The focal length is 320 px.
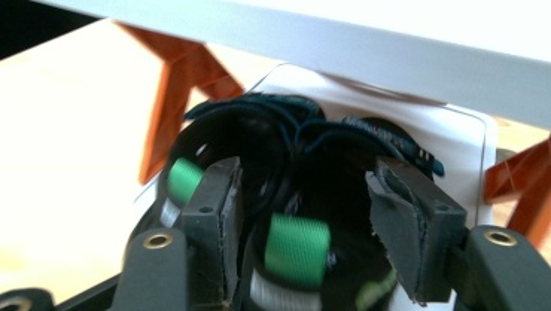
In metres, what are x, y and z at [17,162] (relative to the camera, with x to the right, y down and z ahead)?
(-0.214, 0.006, 0.270)

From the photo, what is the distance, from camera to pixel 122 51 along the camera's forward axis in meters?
0.410

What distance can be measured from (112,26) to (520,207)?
51.3 cm

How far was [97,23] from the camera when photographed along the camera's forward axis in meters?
0.467

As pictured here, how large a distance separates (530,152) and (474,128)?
0.393 feet

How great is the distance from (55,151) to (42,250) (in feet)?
0.333

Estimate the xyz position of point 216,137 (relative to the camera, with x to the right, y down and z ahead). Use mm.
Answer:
(-29, -9, 160)

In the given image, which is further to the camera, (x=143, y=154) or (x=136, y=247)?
(x=143, y=154)

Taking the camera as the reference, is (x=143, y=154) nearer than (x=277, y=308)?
No

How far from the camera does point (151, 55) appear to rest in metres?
0.403

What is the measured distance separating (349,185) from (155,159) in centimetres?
15.8

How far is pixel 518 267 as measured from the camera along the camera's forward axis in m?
0.057

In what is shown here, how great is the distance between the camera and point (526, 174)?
180mm

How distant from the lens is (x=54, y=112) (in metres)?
0.320

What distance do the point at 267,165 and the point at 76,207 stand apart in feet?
0.570

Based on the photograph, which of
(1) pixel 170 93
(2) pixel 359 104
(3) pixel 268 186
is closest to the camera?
(3) pixel 268 186

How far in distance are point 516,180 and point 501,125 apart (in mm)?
159

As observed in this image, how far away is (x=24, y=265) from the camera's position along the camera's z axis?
20.6 cm

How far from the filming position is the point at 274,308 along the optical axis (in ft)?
0.312

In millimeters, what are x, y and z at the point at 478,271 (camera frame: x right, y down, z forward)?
(39, 22, 60)

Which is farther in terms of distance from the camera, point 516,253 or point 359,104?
point 359,104

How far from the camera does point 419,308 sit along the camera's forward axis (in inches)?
7.01

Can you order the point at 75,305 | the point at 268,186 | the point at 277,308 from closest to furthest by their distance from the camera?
1. the point at 75,305
2. the point at 277,308
3. the point at 268,186
